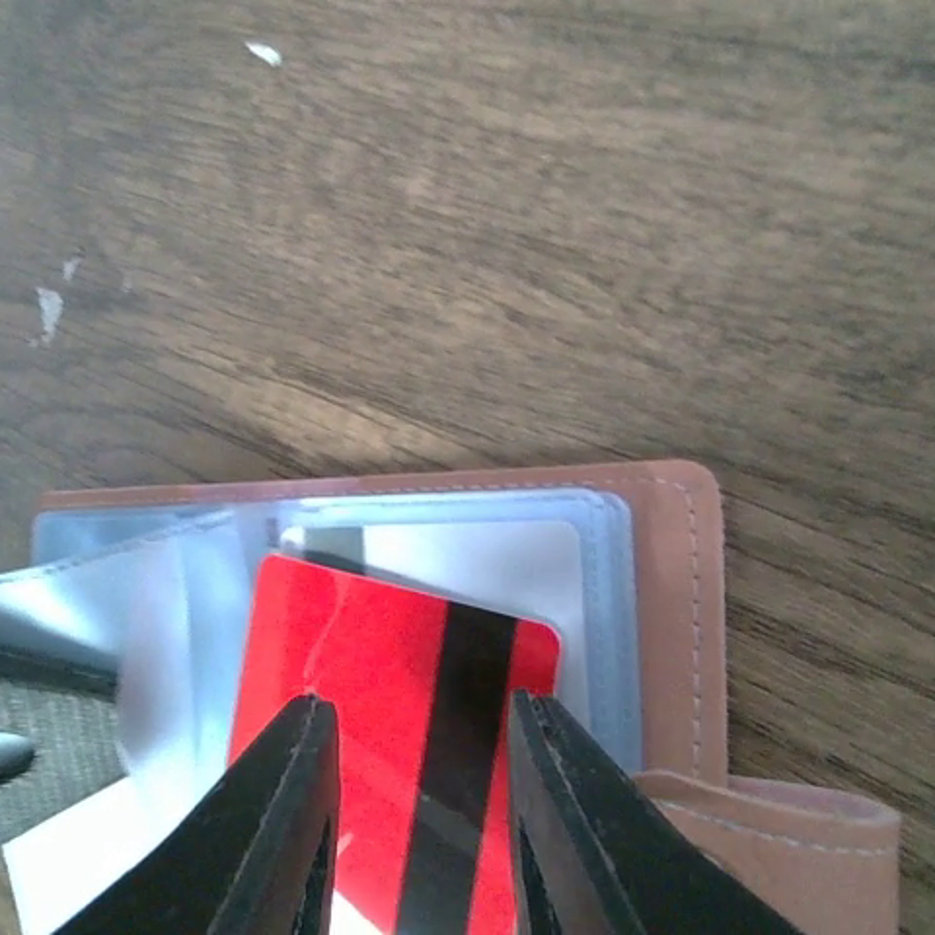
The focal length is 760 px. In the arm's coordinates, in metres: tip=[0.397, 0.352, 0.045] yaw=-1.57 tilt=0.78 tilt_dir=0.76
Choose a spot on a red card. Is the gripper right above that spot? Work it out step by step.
Red card: pixel (419, 671)
Spot straight below the gripper: (487, 717)
Gap right in the image ≈ -0.012 m
Gap up in the image ≈ 0.006 m
Image right, in the arm's axes = (cos(yaw), sin(yaw)) = (cos(-1.57), sin(-1.57)) = (0.001, -1.000)
Image up, in the arm's axes = (-sin(yaw), cos(yaw)) = (1.000, 0.001)
Move = gap right × image right + gap up × image up = -0.012 × (0.001, -1.000) + 0.006 × (1.000, 0.001) = (0.006, 0.012) m
New position = tip + move = (0.397, 0.352) + (0.006, 0.012) = (0.403, 0.364) m
Distance to move = √(0.006² + 0.012²) = 0.013 m
Lined up (within 0.02 m)? 0.013 < 0.02, so yes
